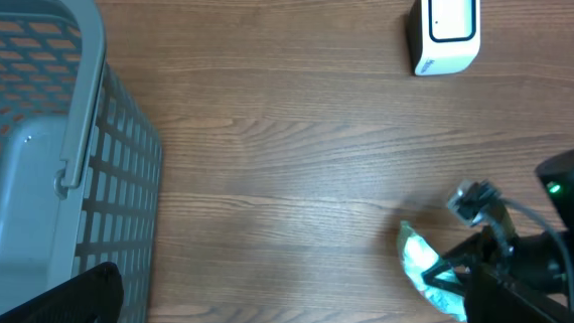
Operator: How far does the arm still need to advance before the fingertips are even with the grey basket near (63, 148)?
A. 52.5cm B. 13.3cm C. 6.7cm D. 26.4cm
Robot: B
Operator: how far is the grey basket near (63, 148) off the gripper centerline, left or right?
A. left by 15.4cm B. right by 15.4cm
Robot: A
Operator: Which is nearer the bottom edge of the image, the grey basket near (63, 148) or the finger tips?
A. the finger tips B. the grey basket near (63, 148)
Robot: A
